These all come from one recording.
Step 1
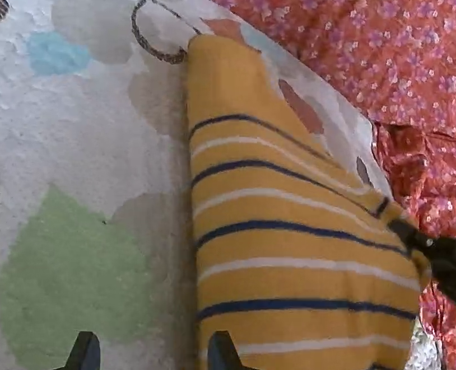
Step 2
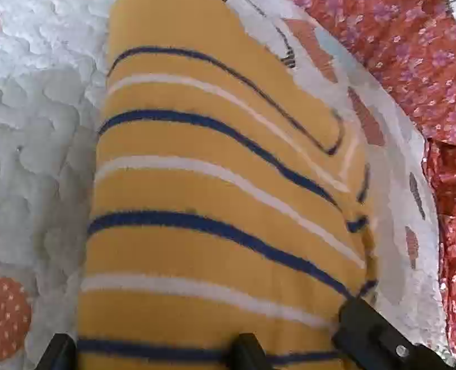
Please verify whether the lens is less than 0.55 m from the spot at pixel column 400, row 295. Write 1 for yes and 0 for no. 1
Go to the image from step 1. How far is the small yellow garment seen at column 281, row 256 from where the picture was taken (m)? The scene depth at the small yellow garment seen at column 281, row 256 is 0.179 m.
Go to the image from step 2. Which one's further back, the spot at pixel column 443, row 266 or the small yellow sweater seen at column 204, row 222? Ranking the spot at pixel column 443, row 266 and the small yellow sweater seen at column 204, row 222 by depth, the farther comes out as the spot at pixel column 443, row 266.
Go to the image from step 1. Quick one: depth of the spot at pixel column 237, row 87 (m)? The distance from the camera to the spot at pixel column 237, row 87 is 0.267 m.
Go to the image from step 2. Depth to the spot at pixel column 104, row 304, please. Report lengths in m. The photo places the spot at pixel column 104, row 304 at a depth of 0.094 m.
